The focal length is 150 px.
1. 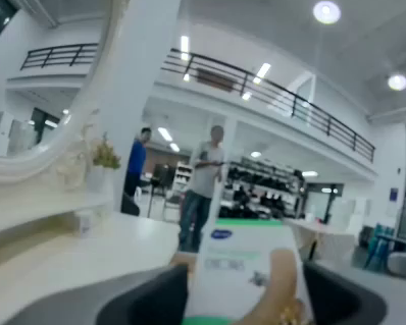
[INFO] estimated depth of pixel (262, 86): 3.28 m
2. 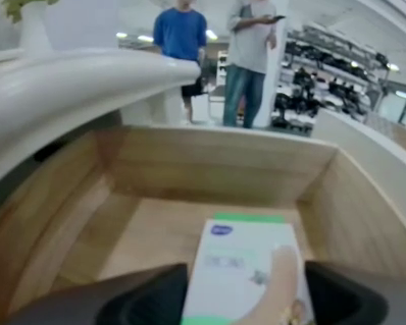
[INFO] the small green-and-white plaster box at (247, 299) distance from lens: 0.06 m
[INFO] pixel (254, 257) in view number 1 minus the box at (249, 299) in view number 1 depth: 0.02 m
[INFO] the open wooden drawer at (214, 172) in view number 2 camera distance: 0.16 m
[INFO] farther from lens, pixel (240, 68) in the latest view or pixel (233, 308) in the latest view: pixel (240, 68) in the latest view
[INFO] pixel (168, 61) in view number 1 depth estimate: 3.10 m
